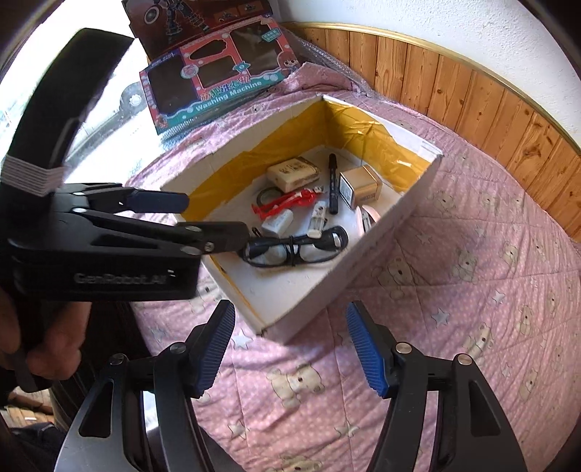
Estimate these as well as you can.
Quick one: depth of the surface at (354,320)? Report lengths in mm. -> approx. 106 millimetres
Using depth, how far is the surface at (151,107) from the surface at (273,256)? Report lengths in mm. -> approx. 613 millimetres
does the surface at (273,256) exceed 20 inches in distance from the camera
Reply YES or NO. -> NO
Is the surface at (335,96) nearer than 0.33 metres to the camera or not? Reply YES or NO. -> NO
